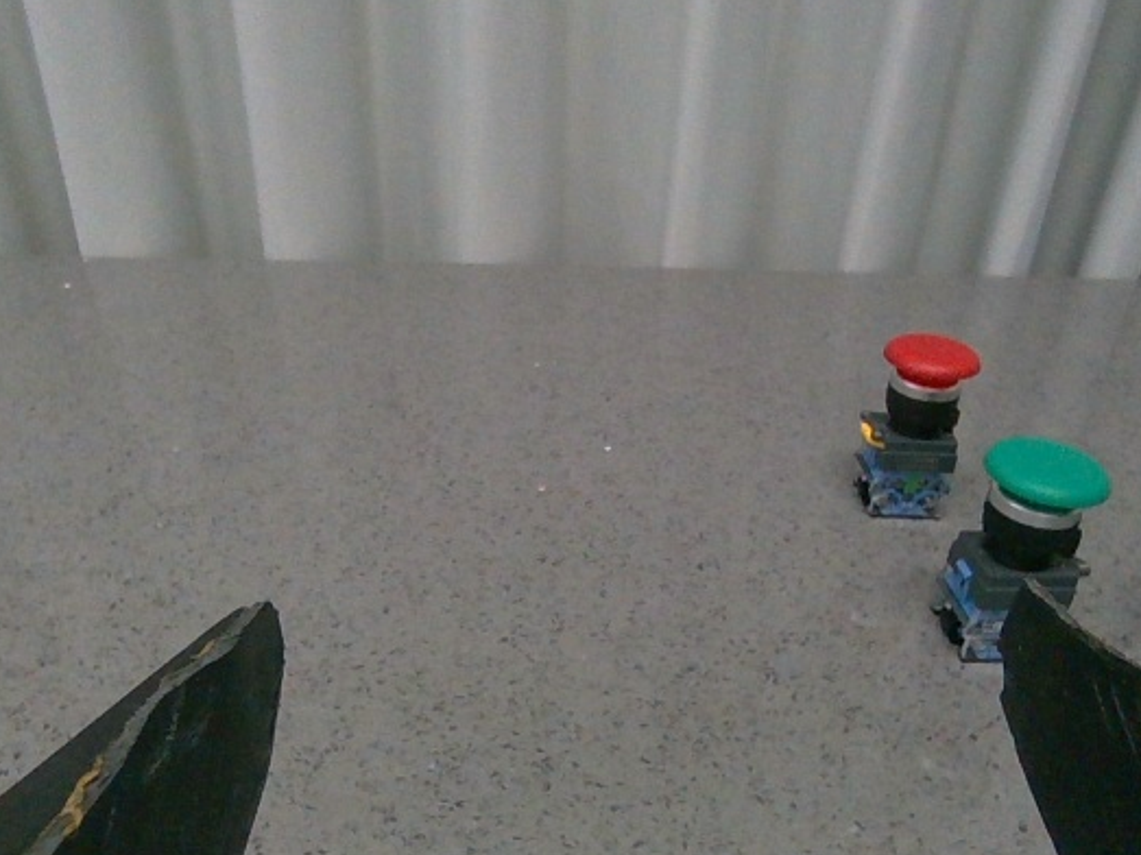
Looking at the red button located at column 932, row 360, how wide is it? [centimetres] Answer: That'd be about 3.5 centimetres.
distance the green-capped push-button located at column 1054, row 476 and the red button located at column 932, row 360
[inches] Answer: Best guess: 3.4 inches.
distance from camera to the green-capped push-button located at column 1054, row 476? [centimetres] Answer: It's about 27.9 centimetres away.
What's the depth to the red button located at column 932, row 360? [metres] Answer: Its depth is about 0.351 metres.
